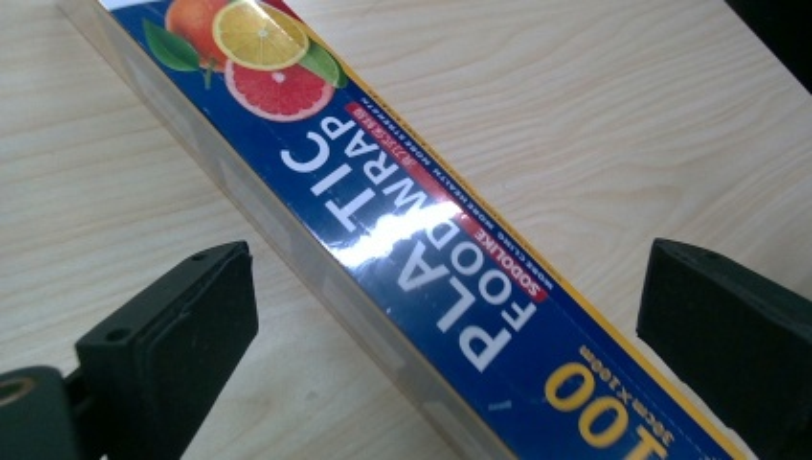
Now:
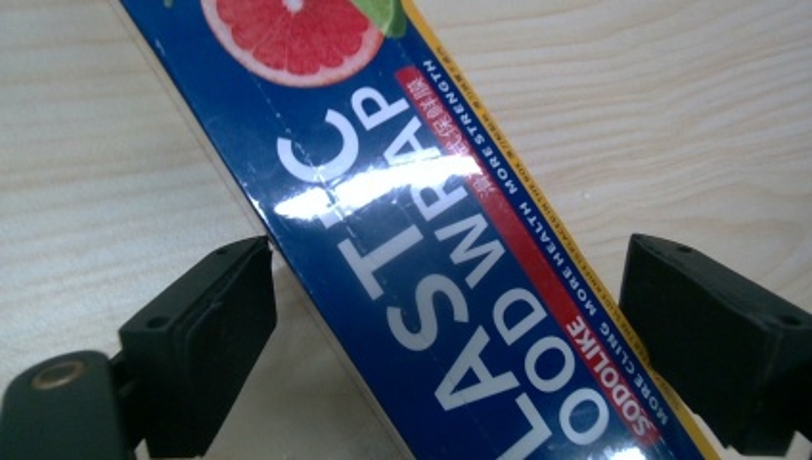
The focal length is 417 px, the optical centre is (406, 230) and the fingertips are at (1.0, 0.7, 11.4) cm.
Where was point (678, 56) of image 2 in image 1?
[558, 83]
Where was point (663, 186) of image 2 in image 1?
[565, 173]
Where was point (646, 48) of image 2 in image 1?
[532, 81]
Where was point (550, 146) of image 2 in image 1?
[473, 156]
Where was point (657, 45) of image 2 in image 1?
[540, 77]
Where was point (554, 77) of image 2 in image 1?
[467, 109]
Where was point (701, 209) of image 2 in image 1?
[598, 185]
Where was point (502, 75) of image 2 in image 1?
[429, 113]
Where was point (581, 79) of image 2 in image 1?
[487, 108]
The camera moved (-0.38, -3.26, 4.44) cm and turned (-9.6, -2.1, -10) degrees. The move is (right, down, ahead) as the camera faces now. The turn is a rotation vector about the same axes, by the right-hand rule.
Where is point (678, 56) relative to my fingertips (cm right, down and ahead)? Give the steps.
Match in image 1: (558, 83)
Lens distortion: small
With the camera's turn undone = (558, 83) rotated by (9.6, 2.1, 10) degrees = (619, 30)
Disparity in x = 619 − 678 = -59 px
Pixels from centre = 619 − 406 = 213 px
Depth = (focal length × move right − pixels from centre × move ahead) ÷ disparity = (417 × (-0.38) − 213 × 4.44) ÷ (-59) = (-158.46 − 945.72) ÷ (-59) = -1104.18 ÷ (-59) = 18.7 cm
Right of the camera ≈ 12.4 cm
Down from the camera ≈ -7.8 cm
Offset = (right, down, depth) − fingertips = (12.4, -7.8, 18.7) − (1.0, 0.7, 11.4) = (11.4, -8.5, 7.3) cm
Between the fingers? no
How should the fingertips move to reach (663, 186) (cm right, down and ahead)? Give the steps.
Match in image 1: (565, 173)
Lens distortion: small
With the camera's turn undone = (565, 173) rotated by (9.6, 2.1, 10) degrees = (602, 130)
Disparity in x = 602 − 663 = -61 px
Pixels from centre = 602 − 406 = 196 px
Depth = (focal length × move right − pixels from centre × move ahead) ÷ disparity = (417 × (-0.38) − 196 × 4.44) ÷ (-61) = (-158.46 − 870.24) ÷ (-61) = -1028.7 ÷ (-61) = 16.9 cm
Right of the camera = (x − centre x) × depth ÷ focal length = (663 − 406) × 16.9 ÷ 417 = 10.4 cm
Down from the camera = (y − centre y) × depth ÷ focal length = (186 − 230) × 16.9 ÷ 417 = -1.8 cm
Offset = (right, down, depth) − fingertips = (10.4, -1.8, 16.9) − (1.0, 0.7, 11.4) = (9.4, -2.5, 5.5) cm
Between the fingers? no
